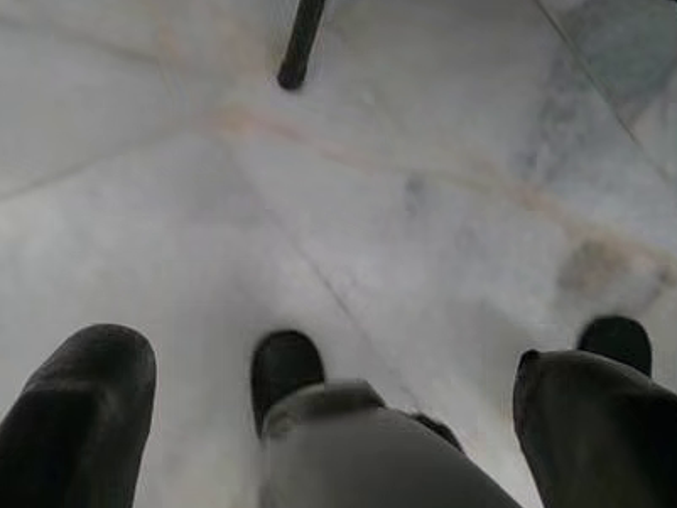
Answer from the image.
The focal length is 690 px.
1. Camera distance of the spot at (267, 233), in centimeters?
~64.9 cm
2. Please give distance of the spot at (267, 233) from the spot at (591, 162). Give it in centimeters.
~32.2 cm
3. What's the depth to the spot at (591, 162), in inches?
~27.4 in
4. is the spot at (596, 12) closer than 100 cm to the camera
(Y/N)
Y
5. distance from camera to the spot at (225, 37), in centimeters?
~64.7 cm
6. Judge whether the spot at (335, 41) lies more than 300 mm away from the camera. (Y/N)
Y
